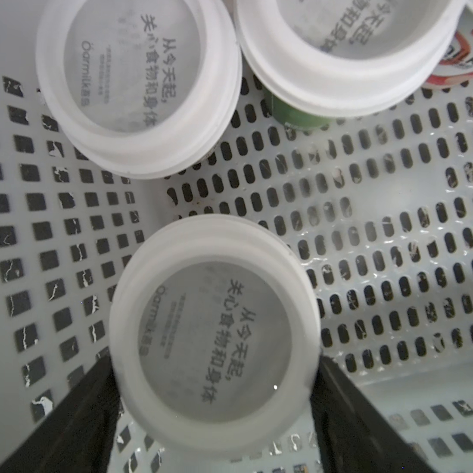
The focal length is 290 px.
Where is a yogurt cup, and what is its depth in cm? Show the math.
Position in the image: (141, 62)
Opposite edges: (36, 67), (241, 67)
Size in the image = 241 - 36 = 205 px
True size: about 6.6 cm
Distance = focal length * true size / size in the image = 290 * 6.6 / 205 = 9.3 cm
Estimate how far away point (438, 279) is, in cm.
15.8
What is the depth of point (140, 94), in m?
0.10
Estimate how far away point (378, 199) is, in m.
0.16
